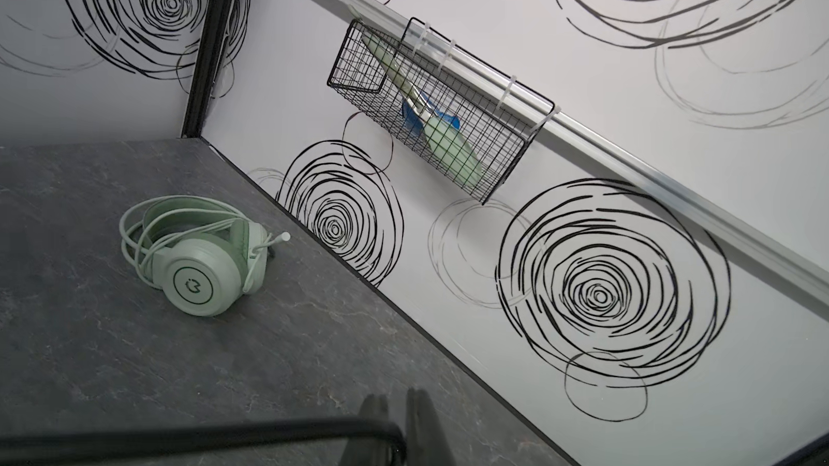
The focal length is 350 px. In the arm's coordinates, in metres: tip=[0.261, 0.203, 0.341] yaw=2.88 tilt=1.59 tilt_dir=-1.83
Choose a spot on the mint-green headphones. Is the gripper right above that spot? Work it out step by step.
Mint-green headphones: pixel (200, 266)
Going straight down, the gripper lands: below the picture
Gap right in the picture: about -0.141 m
Gap up in the picture: about 0.296 m
Picture right, in the arm's axes = (cos(yaw), sin(yaw)) = (cos(2.88), sin(2.88)) = (-0.966, 0.259)
Picture up, in the arm's axes = (-sin(yaw), cos(yaw)) = (-0.259, -0.966)
Move = gap right * picture right + gap up * picture up = -0.141 * (-0.966, 0.259) + 0.296 * (-0.259, -0.966) = (0.060, -0.322) m
New position = tip + move = (0.261, 0.203) + (0.060, -0.322) = (0.321, -0.119) m
Length of the move = sqrt(0.060^2 + (-0.322)^2) = 0.328 m
Lined up (within 0.02 m)? 0.328 >= 0.02, so no
